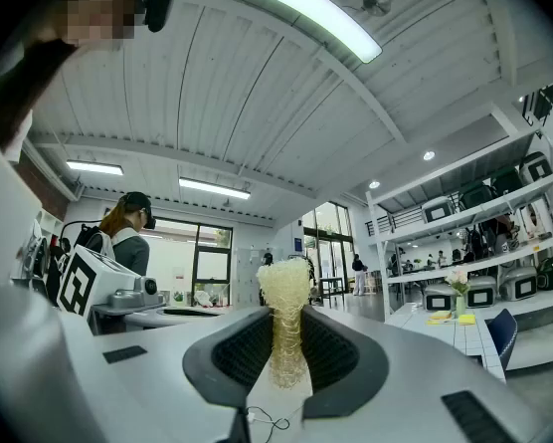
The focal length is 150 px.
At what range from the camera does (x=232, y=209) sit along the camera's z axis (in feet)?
13.140

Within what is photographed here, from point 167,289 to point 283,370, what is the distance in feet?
13.418

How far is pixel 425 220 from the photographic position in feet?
3.443

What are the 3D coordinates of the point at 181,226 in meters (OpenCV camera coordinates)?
(-2.509, 0.100, 3.652)

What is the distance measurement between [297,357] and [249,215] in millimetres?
4346

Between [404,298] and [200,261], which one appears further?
[200,261]

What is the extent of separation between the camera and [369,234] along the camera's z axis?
7175mm

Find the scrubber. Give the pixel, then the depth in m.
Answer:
(285, 304), 0.095 m

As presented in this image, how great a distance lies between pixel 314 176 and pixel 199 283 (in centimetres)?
360.4

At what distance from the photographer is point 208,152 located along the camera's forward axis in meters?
2.144

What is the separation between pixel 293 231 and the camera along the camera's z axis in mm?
5056

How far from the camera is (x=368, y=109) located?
1428mm

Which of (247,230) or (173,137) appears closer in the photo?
(173,137)

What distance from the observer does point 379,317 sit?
78.61 inches

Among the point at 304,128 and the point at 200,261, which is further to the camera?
the point at 200,261

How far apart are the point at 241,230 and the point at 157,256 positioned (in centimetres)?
227.3

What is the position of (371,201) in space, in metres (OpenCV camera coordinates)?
(1.064, -0.240, 1.507)

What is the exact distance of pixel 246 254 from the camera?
139.38 inches
